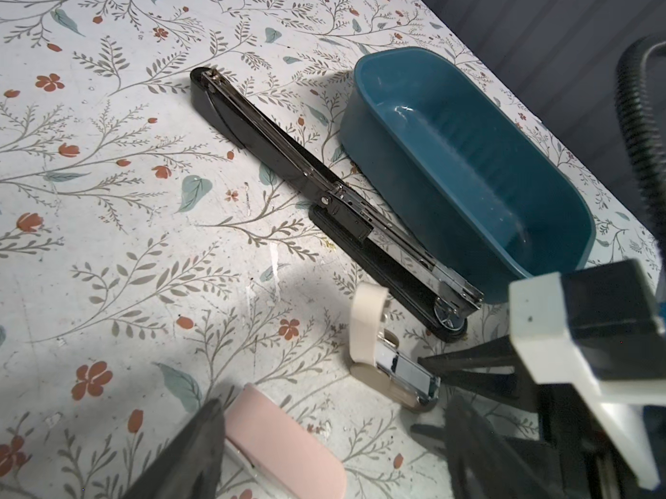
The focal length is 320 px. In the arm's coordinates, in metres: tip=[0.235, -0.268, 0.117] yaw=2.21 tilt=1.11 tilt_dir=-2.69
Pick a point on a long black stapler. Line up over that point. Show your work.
Long black stapler: pixel (322, 182)
Where the gripper would land: (275, 438)
Error right in the picture ≈ 0.021 m
Error up in the picture ≈ 0.159 m
Picture right, in the arm's axes = (cos(yaw), sin(yaw)) = (cos(2.21), sin(2.21)) = (-0.597, 0.803)
Picture up, in the arm's axes = (-sin(yaw), cos(yaw)) = (-0.803, -0.597)
Move = error right × picture right + error up × picture up = 0.021 × (-0.597, 0.803) + 0.159 × (-0.803, -0.597) = (-0.140, -0.078) m
Goal = tip + move = (0.235, -0.268) + (-0.140, -0.078) = (0.095, -0.346) m
Distance to move = √((-0.140)² + (-0.078)²) = 0.160 m
Already lined up (within 0.02 m)? 0.160 ≥ 0.02, so no
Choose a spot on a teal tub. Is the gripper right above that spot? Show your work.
Teal tub: pixel (391, 153)
Where the gripper would land: (275, 438)
Error right in the picture ≈ 0.073 m
Error up in the picture ≈ 0.187 m
Picture right, in the arm's axes = (cos(yaw), sin(yaw)) = (cos(2.21), sin(2.21)) = (-0.597, 0.803)
Picture up, in the arm's axes = (-sin(yaw), cos(yaw)) = (-0.803, -0.597)
Move = error right × picture right + error up × picture up = 0.073 × (-0.597, 0.803) + 0.187 × (-0.803, -0.597) = (-0.194, -0.053) m
Goal = tip + move = (0.235, -0.268) + (-0.194, -0.053) = (0.041, -0.321) m
Distance to move = √((-0.194)² + (-0.053)²) = 0.201 m
Lined up (within 0.02 m)? 0.201 ≥ 0.02, so no
